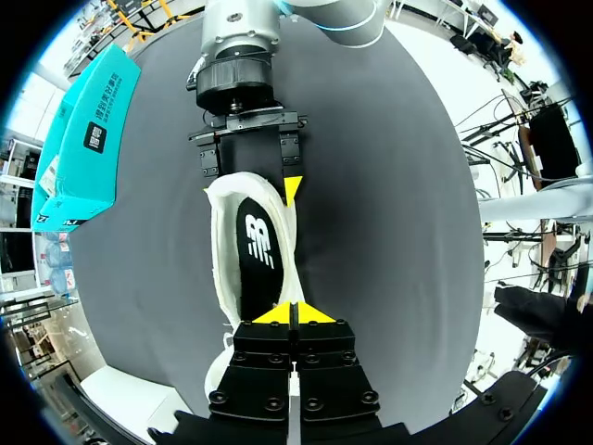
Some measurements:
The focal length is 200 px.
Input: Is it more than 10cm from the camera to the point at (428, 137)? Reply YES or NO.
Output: YES
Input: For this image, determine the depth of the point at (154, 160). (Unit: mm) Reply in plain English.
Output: The distance from the camera to the point at (154, 160) is 259mm.
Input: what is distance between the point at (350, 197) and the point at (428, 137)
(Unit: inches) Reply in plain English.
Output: Straight-line distance, the point at (350, 197) to the point at (428, 137): 7.7in.
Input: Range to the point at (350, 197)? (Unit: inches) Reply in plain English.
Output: Looking through the camera, the point at (350, 197) is about 10.0in away.
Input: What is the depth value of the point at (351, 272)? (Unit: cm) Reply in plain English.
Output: The depth of the point at (351, 272) is 25.0cm.
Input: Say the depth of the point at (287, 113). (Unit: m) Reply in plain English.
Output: In this image, the depth of the point at (287, 113) is roughly 0.180m.
